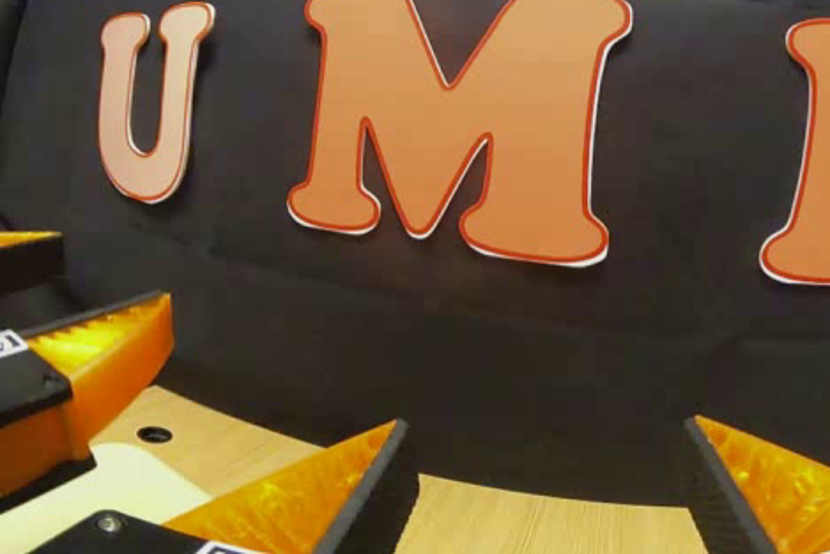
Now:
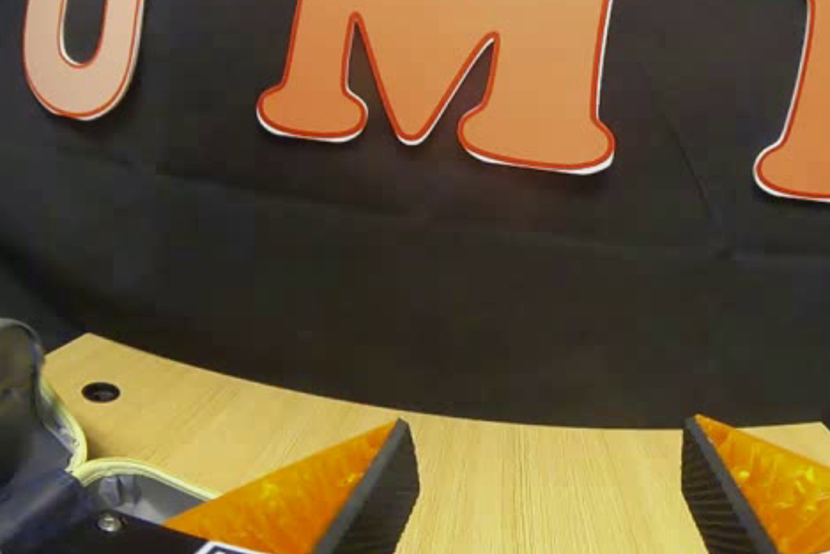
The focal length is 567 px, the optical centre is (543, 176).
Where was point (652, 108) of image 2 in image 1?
[646, 201]
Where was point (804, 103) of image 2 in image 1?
[811, 185]
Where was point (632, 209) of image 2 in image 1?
[633, 299]
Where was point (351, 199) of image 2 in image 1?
[372, 284]
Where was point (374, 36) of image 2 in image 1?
[382, 138]
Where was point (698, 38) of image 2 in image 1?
[691, 124]
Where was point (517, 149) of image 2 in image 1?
[515, 243]
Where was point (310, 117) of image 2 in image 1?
[332, 212]
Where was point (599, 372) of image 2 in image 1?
[611, 454]
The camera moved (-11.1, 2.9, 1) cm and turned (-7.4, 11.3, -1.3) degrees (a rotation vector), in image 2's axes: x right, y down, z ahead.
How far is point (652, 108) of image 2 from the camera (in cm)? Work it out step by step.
In image 1: (646, 201)
Lens distortion: too large to triangulate
Depth ≈ 52.9 cm
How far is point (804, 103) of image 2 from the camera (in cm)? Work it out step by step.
In image 1: (811, 185)
Lens distortion: too large to triangulate
Depth ≈ 53.2 cm
